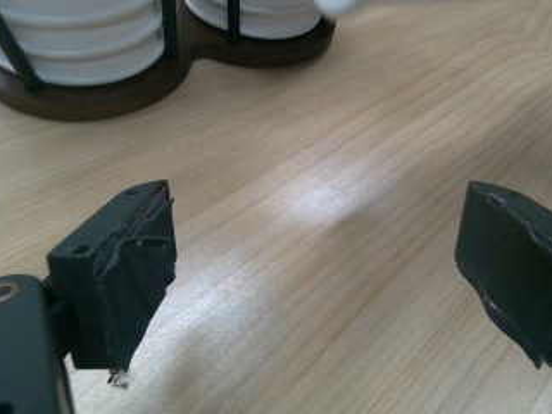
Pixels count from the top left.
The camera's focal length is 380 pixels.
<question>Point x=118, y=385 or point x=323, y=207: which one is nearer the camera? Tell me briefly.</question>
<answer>Between point x=118, y=385 and point x=323, y=207, the one more in the foreground is point x=118, y=385.</answer>
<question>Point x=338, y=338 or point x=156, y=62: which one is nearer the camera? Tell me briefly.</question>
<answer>Between point x=338, y=338 and point x=156, y=62, the one more in the foreground is point x=338, y=338.</answer>
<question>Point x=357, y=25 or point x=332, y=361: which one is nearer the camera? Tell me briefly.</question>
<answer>Between point x=357, y=25 and point x=332, y=361, the one more in the foreground is point x=332, y=361.</answer>
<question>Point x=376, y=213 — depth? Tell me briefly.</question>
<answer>The distance from the camera to point x=376, y=213 is 17.3 centimeters.</answer>
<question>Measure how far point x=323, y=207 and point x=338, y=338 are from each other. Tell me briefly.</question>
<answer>The 3D distance between point x=323, y=207 and point x=338, y=338 comes to 5.8 centimeters.</answer>
